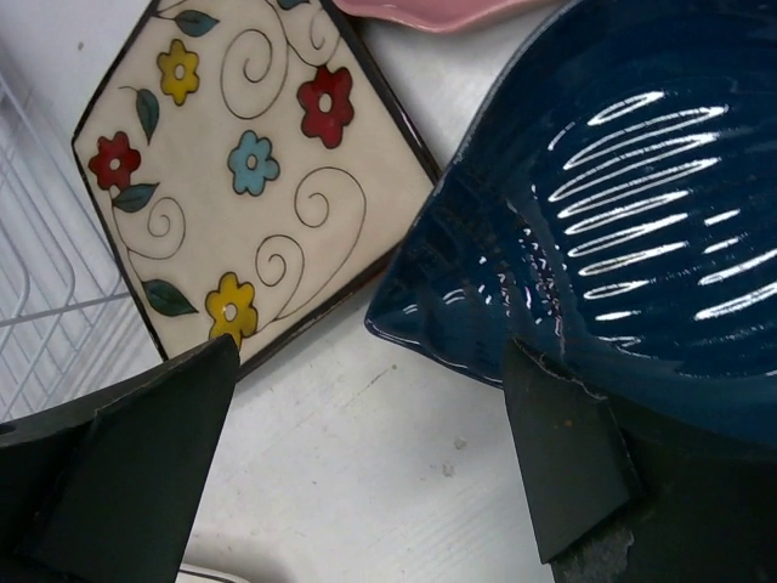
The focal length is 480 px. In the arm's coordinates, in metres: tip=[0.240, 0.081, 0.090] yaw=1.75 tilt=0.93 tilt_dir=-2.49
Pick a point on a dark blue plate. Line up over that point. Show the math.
Dark blue plate: at (597, 224)
Spot straight below the gripper: (441, 328)
Offset right in the image: about 0.056 m
Offset up in the image: about 0.042 m
Image right, in the arm's axes = (cos(yaw), sin(yaw)) = (cos(1.75), sin(1.75)) = (-0.178, 0.984)
Image up, in the arm's axes = (-sin(yaw), cos(yaw)) = (-0.984, -0.178)
Move = offset right * image right + offset up * image up = 0.056 * (-0.178, 0.984) + 0.042 * (-0.984, -0.178) = (-0.051, 0.048) m
Target = tip + move = (0.240, 0.081) + (-0.051, 0.048) = (0.189, 0.129) m
Distance to move = sqrt((-0.051)^2 + 0.048^2) = 0.070 m
Already lined up (within 0.02 m)? 0.070 >= 0.02, so no
